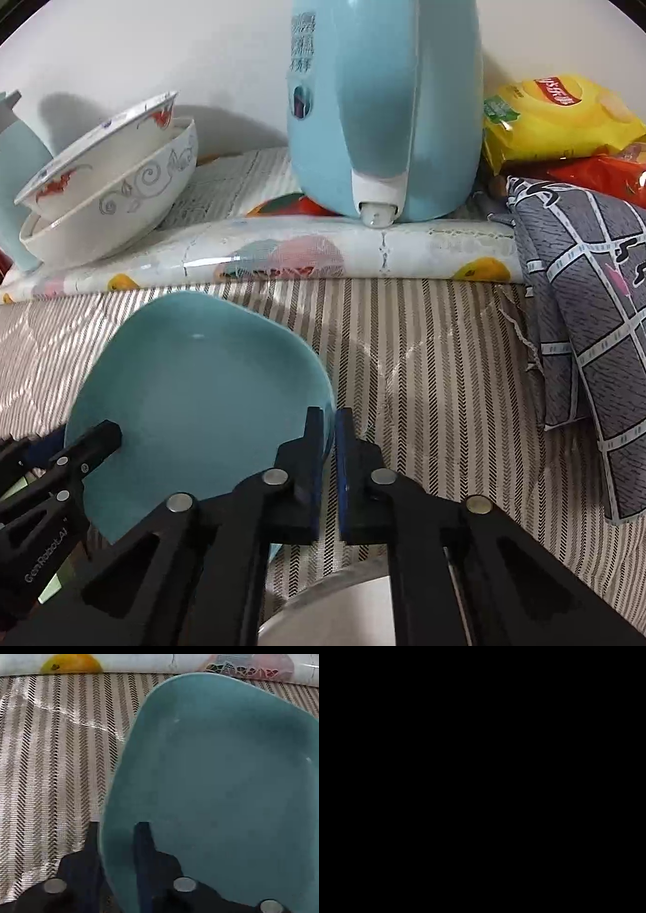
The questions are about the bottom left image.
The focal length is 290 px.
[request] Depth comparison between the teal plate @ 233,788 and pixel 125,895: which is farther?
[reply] the teal plate @ 233,788
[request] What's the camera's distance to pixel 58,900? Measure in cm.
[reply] 7.2 centimetres
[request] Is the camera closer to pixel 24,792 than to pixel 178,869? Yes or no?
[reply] no
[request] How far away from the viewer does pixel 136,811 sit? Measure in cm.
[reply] 13.4 centimetres
